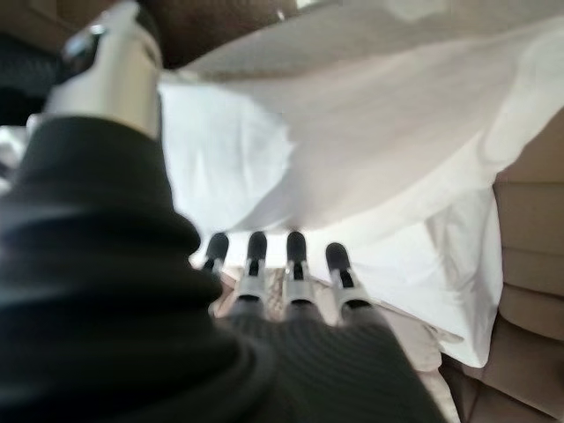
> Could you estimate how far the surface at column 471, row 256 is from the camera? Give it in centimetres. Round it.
Around 46 centimetres
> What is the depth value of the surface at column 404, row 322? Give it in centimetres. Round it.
Around 70 centimetres
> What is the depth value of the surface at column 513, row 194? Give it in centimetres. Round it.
Around 40 centimetres
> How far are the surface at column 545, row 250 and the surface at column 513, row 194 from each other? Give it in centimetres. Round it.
Around 16 centimetres
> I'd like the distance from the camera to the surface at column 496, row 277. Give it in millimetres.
Around 525 millimetres
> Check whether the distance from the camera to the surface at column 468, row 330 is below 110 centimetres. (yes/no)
Yes
